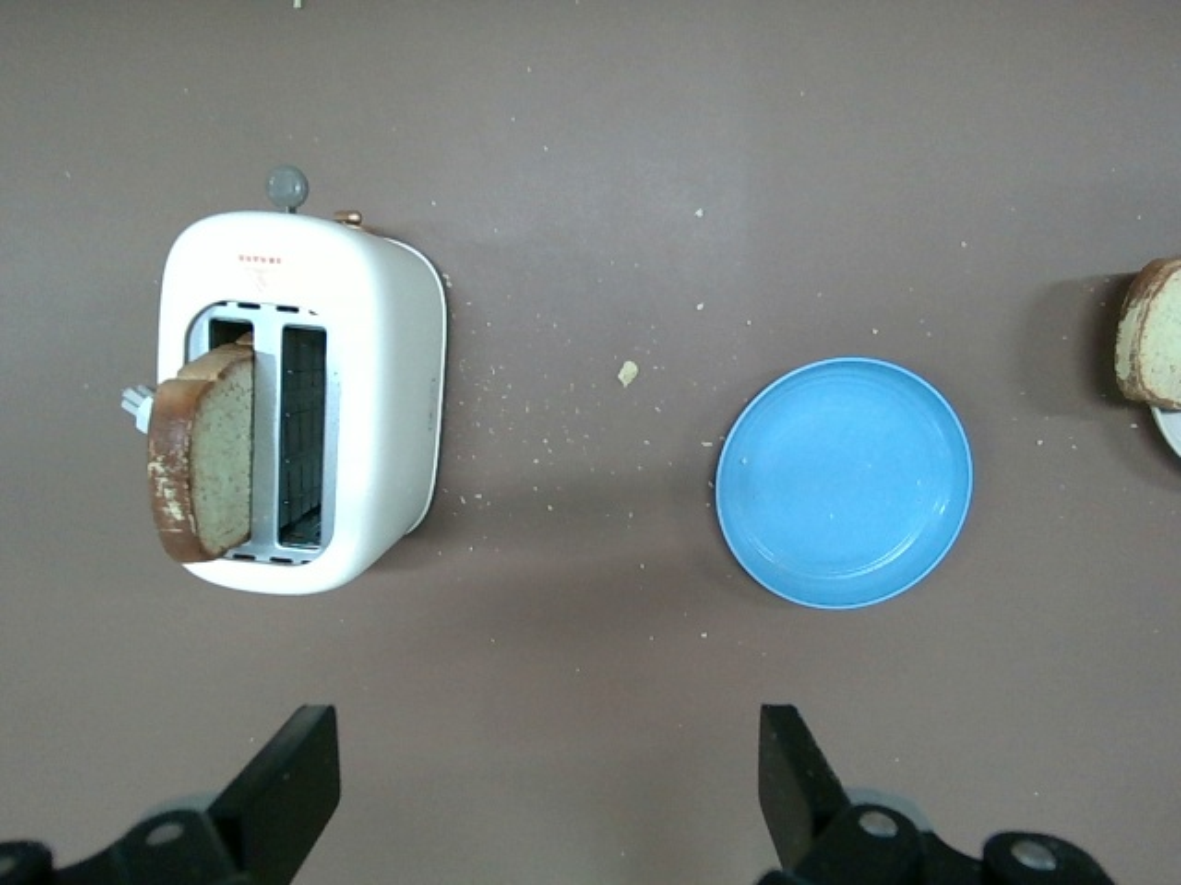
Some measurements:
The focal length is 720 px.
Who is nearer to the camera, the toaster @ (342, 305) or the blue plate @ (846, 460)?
The toaster is the nearer one.
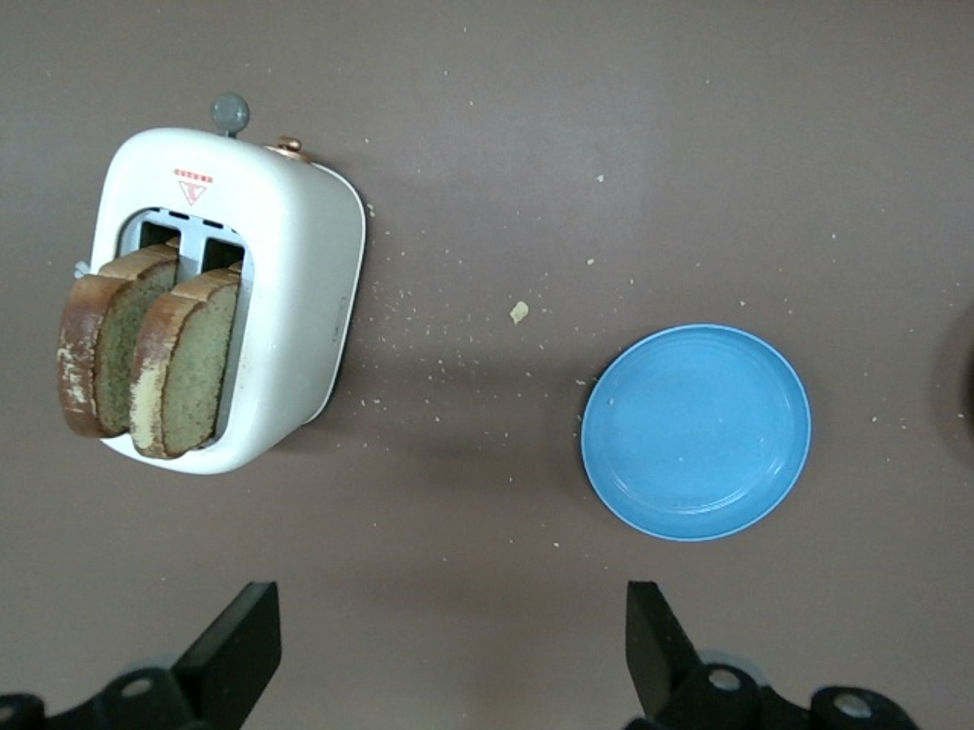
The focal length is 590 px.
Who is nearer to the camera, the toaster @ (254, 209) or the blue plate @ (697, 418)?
The toaster is the nearer one.
